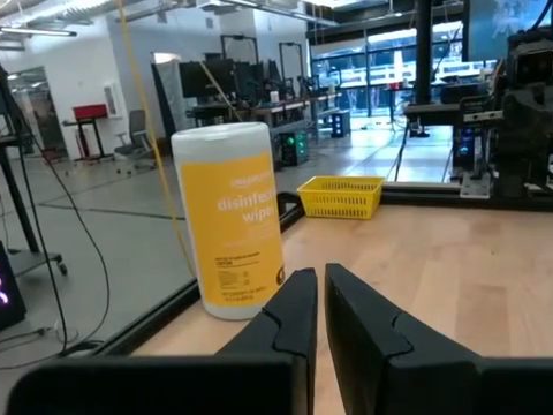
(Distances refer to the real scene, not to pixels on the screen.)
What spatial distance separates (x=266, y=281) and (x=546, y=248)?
0.40m

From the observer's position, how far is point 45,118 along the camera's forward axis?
596.5 centimetres

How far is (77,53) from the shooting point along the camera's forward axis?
580.4 cm

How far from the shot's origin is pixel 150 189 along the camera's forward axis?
484.3cm

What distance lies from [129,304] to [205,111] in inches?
121.83

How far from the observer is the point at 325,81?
5492 mm

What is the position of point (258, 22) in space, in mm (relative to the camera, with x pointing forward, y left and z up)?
(5573, 265, 2755)

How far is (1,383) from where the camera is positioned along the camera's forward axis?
1.68 meters

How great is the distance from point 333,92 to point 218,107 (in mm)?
1751

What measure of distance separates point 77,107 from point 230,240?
6627mm

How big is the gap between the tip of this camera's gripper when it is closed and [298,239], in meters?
0.54

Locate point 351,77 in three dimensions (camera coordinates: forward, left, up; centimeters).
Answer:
(539.6, -109.3, 187.5)

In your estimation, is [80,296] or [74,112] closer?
[80,296]

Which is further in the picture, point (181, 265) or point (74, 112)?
point (74, 112)

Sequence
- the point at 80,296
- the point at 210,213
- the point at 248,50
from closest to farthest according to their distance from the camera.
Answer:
the point at 210,213 < the point at 80,296 < the point at 248,50

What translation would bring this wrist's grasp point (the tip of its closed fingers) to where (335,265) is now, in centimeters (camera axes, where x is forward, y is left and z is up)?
(-0.3, -0.5, 0.4)

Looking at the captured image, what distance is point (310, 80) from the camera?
5.44 meters

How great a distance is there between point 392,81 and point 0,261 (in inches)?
194.15

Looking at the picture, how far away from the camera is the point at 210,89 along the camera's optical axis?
183.56 inches

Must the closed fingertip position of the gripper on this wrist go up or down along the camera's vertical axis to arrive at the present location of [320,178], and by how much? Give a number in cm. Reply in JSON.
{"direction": "up", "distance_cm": 8.4}

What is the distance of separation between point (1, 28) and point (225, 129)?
6.60 meters

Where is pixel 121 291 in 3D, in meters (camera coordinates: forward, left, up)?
(2.359, 0.979, -0.528)

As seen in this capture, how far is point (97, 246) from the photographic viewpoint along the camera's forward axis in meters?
3.13

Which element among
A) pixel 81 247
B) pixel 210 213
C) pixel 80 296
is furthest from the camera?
pixel 81 247

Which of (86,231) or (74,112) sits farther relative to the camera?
(74,112)

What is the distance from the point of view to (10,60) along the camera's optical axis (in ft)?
18.99

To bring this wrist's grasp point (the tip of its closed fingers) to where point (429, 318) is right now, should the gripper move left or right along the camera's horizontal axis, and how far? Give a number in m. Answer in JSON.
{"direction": "right", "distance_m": 0.152}
